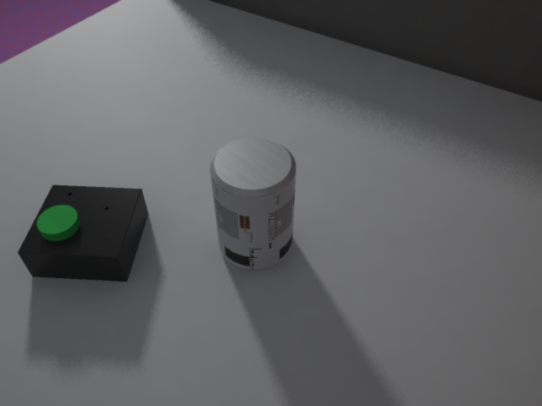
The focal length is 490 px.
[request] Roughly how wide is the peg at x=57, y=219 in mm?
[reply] 36 millimeters.
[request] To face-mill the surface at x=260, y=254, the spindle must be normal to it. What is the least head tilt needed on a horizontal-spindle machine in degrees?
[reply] 0°.
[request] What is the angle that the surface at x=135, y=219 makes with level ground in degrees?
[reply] 89°.
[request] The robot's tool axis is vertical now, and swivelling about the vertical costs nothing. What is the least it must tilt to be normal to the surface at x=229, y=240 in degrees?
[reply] 90°.
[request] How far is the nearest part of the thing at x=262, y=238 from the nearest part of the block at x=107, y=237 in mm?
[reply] 81 millimeters.
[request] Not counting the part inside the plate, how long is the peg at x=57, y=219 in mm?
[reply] 10 millimeters.
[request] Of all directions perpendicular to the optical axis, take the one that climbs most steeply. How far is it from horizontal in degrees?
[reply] 43°.
